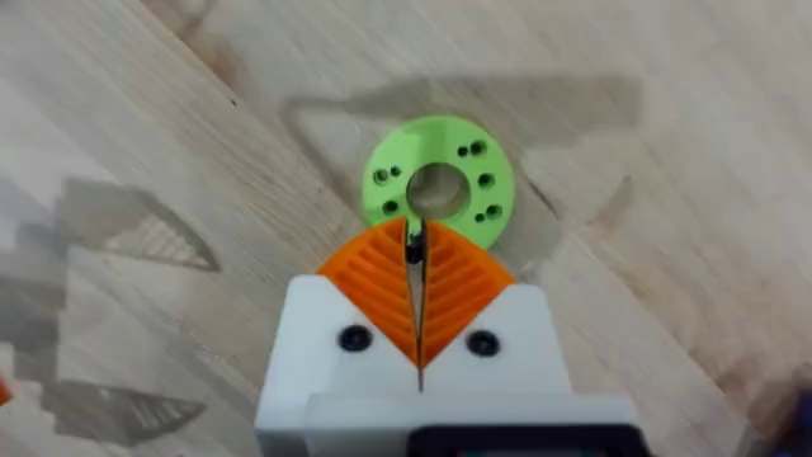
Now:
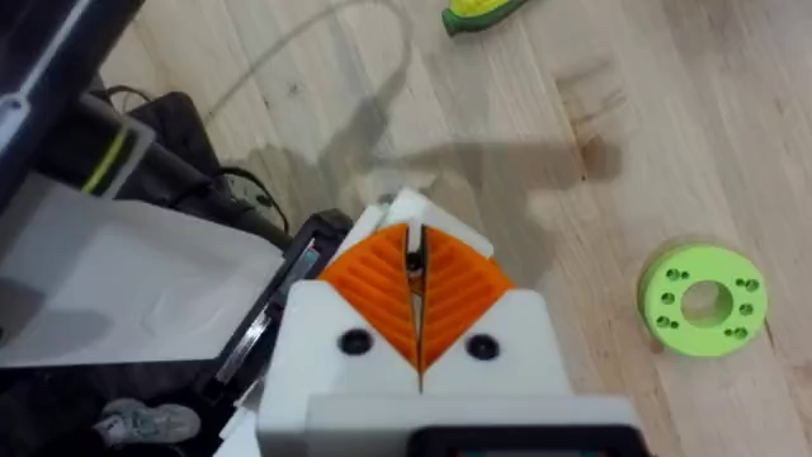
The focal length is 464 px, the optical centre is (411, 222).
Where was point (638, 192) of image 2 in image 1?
[310, 94]
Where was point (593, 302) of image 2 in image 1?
[327, 249]
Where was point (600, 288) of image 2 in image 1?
[327, 229]
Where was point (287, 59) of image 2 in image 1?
out of view
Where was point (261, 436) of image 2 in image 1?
on the gripper
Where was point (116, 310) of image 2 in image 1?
out of view
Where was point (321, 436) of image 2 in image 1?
on the gripper
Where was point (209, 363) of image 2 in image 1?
out of view
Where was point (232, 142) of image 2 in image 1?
out of view
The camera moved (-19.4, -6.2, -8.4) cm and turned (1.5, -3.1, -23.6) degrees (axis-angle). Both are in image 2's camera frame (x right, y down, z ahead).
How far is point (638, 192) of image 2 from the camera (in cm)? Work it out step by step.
In image 1: (310, 94)
Lens distortion: small
Without the rotation = (310, 94) rotated by (-1.5, 3.1, 23.6) degrees = (392, 83)
Parallax in x = 392 - 638 = -246 px
Pixels from centre = 392 - 411 = -19 px
Depth = (focal length * move right - pixels from centre * move ahead) / parallax = (464 * (-19.4) - (-19) * (-8.4)) / (-246) = (-9001.6 - 159.6) / (-246) = -9161.2 / (-246) = 37.2 cm
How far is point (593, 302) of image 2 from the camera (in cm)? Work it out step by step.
In image 1: (327, 249)
Lens distortion: small
Without the rotation = (327, 249) rotated by (-1.5, 3.1, 23.6) degrees = (346, 230)
Parallax in x = 346 - 593 = -247 px
Pixels from centre = 346 - 411 = -65 px
Depth = (focal length * move right - pixels from centre * move ahead) / parallax = (464 * (-19.4) - (-65) * (-8.4)) / (-247) = (-9001.6 - 546) / (-247) = -9547.6 / (-247) = 38.7 cm
